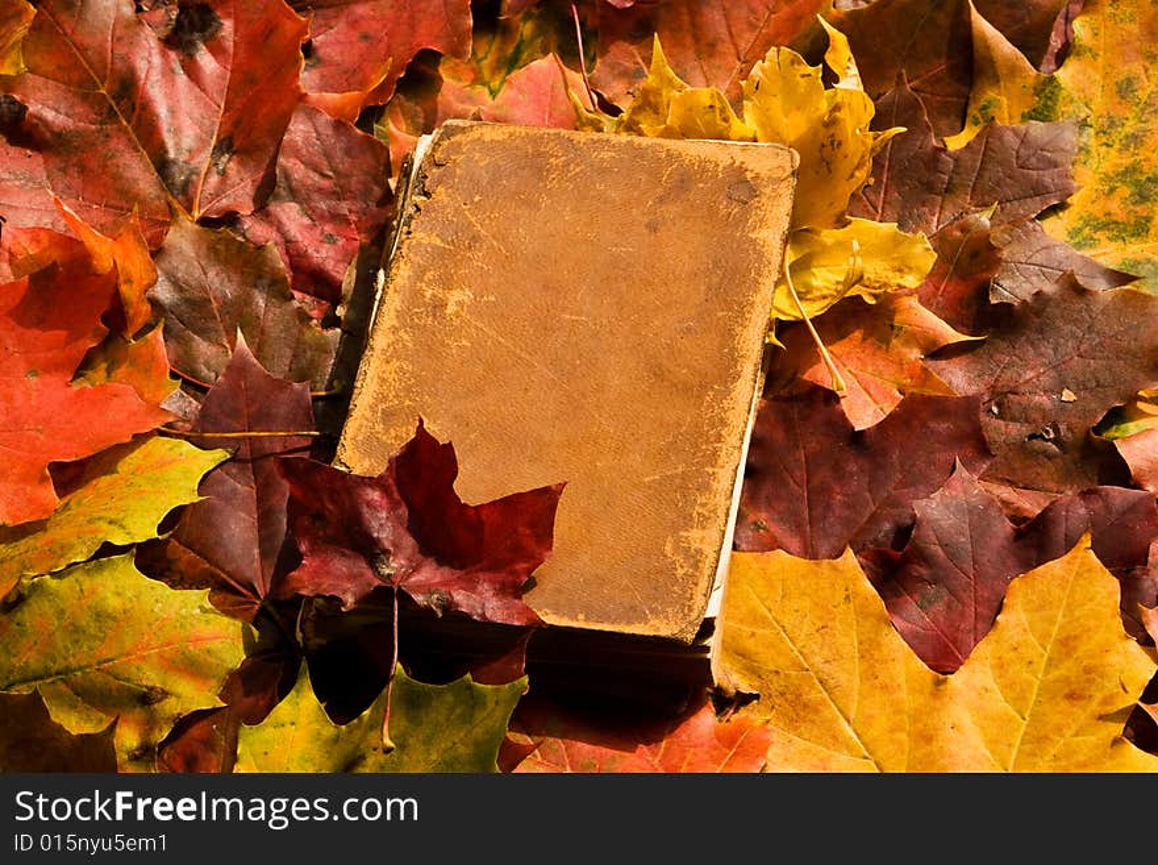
[request] Looking at the maple leaf at (407, 553), how wide is it?
[1] 93 millimetres [2] 361 millimetres [3] 184 millimetres
[reply] 1
[request] Looking at the old book, how wide is it?
[1] 150 millimetres [2] 221 millimetres
[reply] 1
